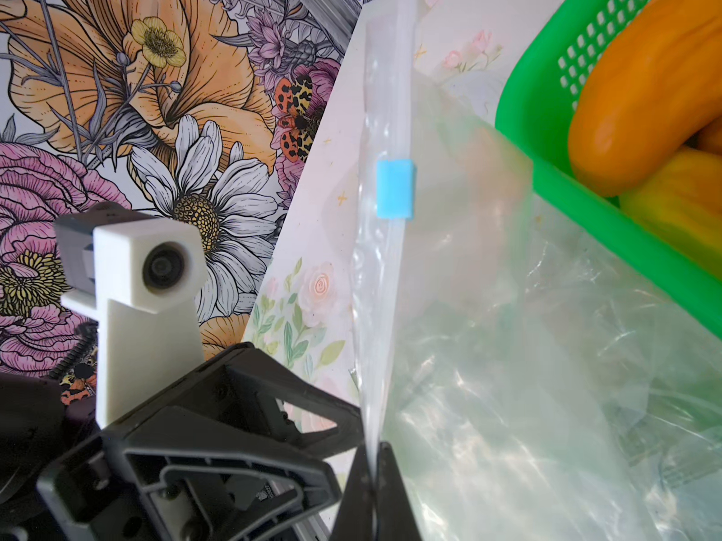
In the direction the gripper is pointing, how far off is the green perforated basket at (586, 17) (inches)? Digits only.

7.5

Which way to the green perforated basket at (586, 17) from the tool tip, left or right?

right

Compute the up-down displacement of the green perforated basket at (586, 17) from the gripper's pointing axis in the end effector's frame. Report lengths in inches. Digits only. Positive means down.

-5.7

